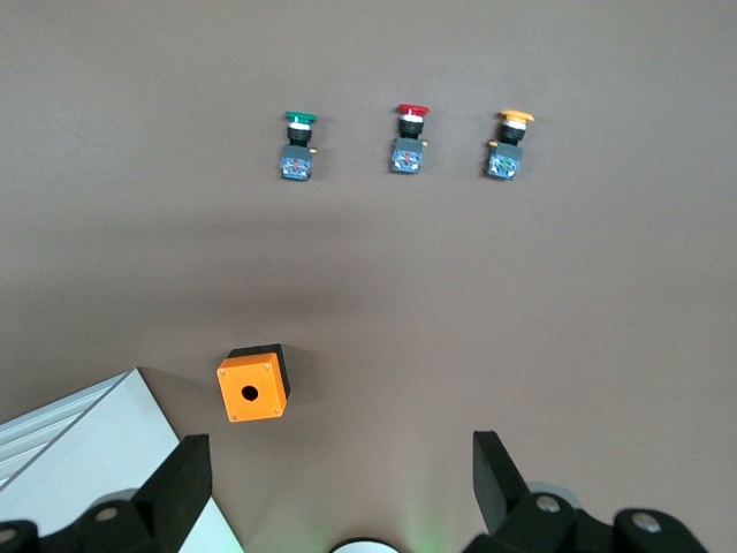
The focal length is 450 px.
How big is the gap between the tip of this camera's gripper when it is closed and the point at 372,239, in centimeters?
43.3

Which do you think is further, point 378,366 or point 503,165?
point 378,366

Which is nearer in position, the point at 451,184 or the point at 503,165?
the point at 503,165

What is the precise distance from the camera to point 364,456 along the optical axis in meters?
0.669

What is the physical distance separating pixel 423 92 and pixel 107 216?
0.434 m

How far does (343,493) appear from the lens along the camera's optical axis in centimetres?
68.8

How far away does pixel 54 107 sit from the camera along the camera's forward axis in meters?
0.545

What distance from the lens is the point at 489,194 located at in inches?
22.24

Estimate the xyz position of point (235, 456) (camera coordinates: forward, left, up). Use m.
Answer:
(0.672, 0.206, -0.271)

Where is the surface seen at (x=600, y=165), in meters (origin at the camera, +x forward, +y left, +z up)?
(0.554, -0.287, 0.141)

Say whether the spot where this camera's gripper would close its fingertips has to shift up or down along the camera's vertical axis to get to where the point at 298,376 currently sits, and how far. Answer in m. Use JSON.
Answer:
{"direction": "down", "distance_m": 0.080}

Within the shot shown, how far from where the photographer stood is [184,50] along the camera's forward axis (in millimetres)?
526

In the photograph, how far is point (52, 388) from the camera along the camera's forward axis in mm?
644

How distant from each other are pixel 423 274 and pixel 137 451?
17.07 inches

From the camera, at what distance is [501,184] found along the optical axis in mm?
562

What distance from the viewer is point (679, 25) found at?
0.511 meters

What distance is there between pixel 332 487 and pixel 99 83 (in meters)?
0.640

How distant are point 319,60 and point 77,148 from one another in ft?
1.064

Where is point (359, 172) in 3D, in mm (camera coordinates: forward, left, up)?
(561, 14, 133)

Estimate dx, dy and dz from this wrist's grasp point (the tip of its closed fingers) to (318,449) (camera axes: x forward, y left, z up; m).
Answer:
(0.504, 0.069, -0.198)

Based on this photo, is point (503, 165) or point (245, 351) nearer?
point (503, 165)

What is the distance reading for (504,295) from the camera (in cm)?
60.0

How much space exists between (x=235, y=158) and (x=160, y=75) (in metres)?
0.129

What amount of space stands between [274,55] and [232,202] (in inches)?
7.25

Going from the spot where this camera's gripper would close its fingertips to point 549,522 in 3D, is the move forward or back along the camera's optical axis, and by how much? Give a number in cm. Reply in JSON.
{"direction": "back", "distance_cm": 6.6}
